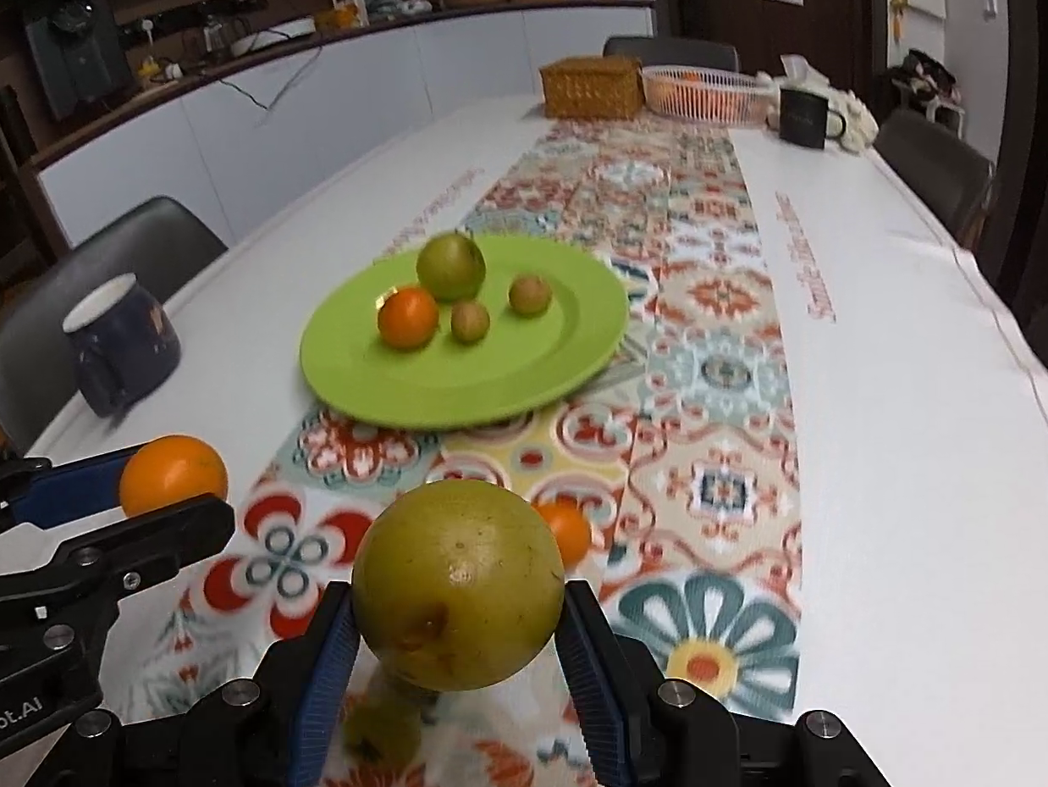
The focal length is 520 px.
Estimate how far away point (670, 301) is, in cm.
33.8
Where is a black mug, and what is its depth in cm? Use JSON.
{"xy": [127, 349], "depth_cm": 34.6}
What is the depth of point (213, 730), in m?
0.066
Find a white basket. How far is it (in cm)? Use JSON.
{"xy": [686, 93], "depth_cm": 65.3}
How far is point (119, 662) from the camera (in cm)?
21.9
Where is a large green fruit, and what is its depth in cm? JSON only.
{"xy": [456, 579], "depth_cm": 9.9}
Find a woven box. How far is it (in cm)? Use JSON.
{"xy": [578, 85], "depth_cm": 69.8}
